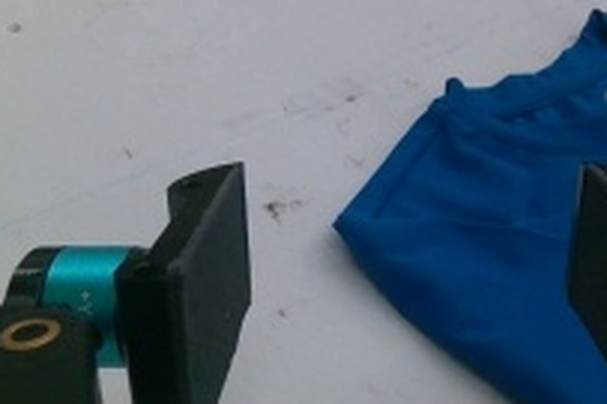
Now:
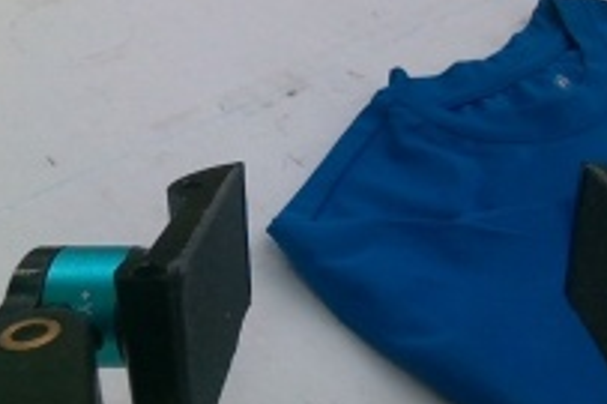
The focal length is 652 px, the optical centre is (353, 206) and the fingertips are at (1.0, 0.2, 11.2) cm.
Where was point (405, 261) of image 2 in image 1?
[462, 261]
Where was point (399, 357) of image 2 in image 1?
[456, 350]
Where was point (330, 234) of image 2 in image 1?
[391, 232]
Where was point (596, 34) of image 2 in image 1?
out of view
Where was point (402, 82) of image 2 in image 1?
[458, 92]
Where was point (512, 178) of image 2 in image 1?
[563, 187]
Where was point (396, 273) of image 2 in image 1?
[454, 271]
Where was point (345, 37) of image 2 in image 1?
[401, 47]
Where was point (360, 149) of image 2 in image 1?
[418, 154]
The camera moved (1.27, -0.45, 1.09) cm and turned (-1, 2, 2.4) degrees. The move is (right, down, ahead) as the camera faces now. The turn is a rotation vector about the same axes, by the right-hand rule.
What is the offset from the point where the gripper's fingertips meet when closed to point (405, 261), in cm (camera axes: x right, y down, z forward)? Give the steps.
In image 1: (462, 261)
Lens distortion: small
Corrected for the turn = (462, 261) rotated by (1, -2, -2.4) degrees = (441, 245)
Disparity in x = 441 - 405 = 36 px
Pixels from centre = 441 - 353 = 88 px
Depth = (focal length * move right - pixels from centre * move ahead) / disparity = (652 * 1.27 - 88 * 1.09) / 36 = (828.04 - 95.92) / 36 = 732.12 / 36 = 20.3 cm
Right of the camera = (x - centre x) * depth / focal length = (405 - 353) * 20.3 / 652 = 1.6 cm
Down from the camera = (y - centre y) * depth / focal length = (261 - 206) * 20.3 / 652 = 1.7 cm
Offset = (right, down, depth) - fingertips = (1.6, 1.7, 20.3) - (1.0, 0.2, 11.2) = (0.6, 1.5, 9.1) cm
Between the fingers? no
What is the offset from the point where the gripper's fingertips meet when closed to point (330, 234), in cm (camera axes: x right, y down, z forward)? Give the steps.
In image 1: (391, 232)
Lens distortion: small
Corrected for the turn = (391, 232) rotated by (1, -2, -2.4) degrees = (369, 219)
Disparity in x = 369 - 330 = 39 px
Pixels from centre = 369 - 353 = 16 px
Depth = (focal length * move right - pixels from centre * move ahead) / disparity = (652 * 1.27 - 16 * 1.09) / 39 = (828.04 - 17.44) / 39 = 810.6 / 39 = 20.8 cm
Right of the camera = (x - centre x) * depth / focal length = (330 - 353) * 20.8 / 652 = -0.7 cm
Down from the camera = (y - centre y) * depth / focal length = (234 - 206) * 20.8 / 652 = 0.9 cm
Offset = (right, down, depth) - fingertips = (-0.7, 0.9, 20.8) - (1.0, 0.2, 11.2) = (-1.7, 0.7, 9.6) cm
Between the fingers? no
